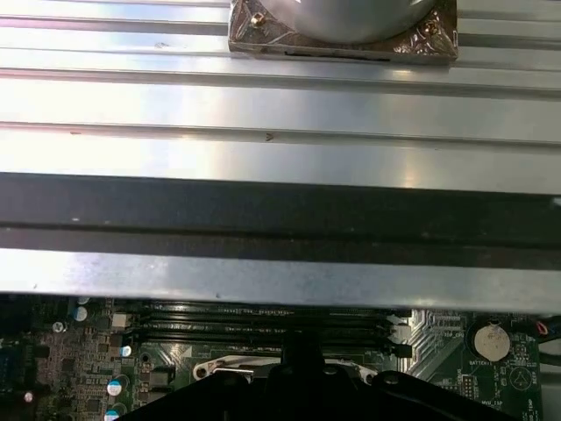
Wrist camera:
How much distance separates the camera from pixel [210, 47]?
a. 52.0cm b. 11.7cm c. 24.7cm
c
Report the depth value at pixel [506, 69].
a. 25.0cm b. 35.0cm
a
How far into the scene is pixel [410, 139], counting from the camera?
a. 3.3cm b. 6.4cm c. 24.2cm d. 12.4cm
c
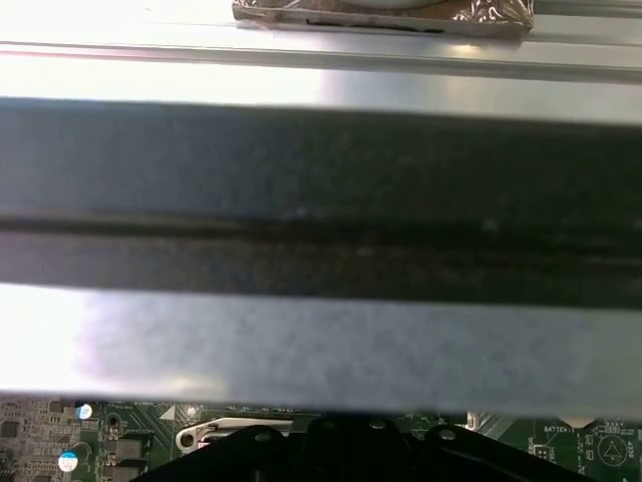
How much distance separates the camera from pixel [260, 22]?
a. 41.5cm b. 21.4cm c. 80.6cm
b
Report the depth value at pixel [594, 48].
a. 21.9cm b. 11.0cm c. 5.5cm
a
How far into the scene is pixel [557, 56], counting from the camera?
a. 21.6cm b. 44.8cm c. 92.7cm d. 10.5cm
a
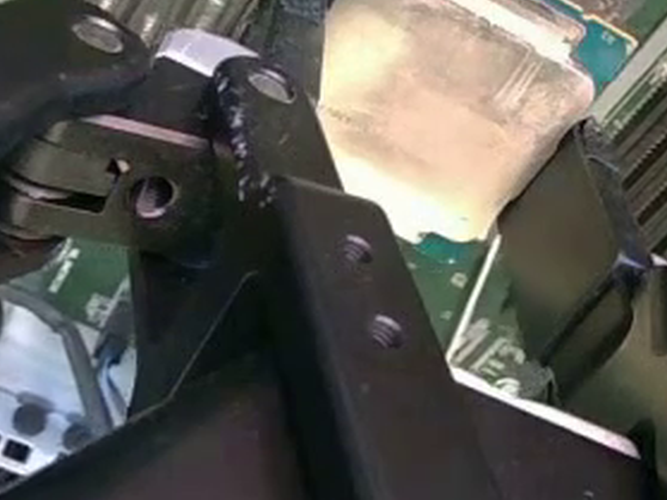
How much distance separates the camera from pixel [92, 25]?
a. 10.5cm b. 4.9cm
a
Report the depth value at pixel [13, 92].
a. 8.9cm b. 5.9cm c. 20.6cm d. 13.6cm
a
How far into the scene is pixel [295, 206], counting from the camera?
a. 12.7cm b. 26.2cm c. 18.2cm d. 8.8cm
d
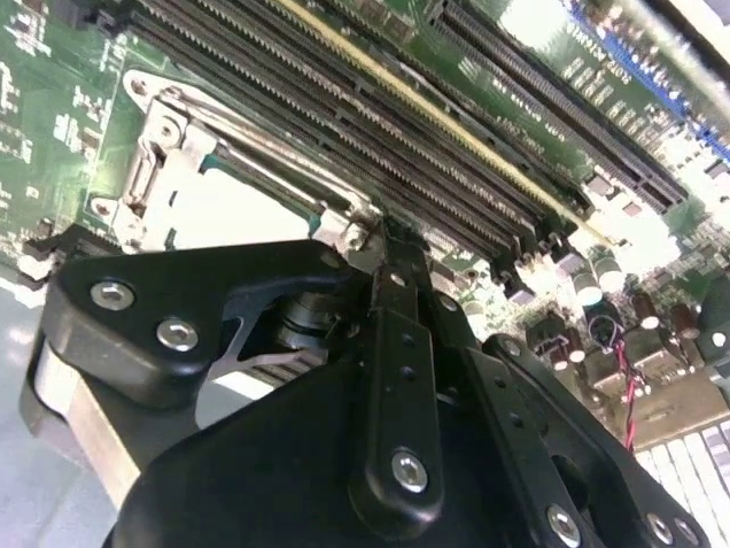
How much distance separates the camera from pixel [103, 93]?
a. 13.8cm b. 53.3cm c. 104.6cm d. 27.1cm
a
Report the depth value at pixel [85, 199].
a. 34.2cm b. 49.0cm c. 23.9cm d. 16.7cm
d
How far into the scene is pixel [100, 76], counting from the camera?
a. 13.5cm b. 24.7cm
a
